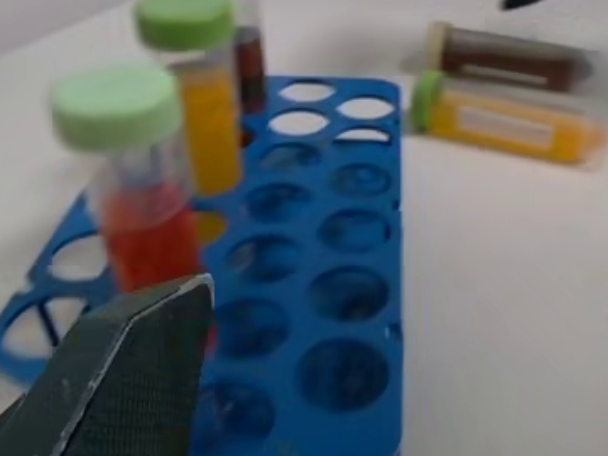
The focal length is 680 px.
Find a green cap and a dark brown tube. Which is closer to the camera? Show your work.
Green cap: pixel (124, 107), depth ≈ 17.4 cm
Dark brown tube: pixel (461, 53), depth ≈ 44.6 cm
Depths: 17.4 < 44.6
Closer to the camera: green cap
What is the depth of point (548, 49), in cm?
43.7
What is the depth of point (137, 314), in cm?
7.7
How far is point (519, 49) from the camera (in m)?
0.437
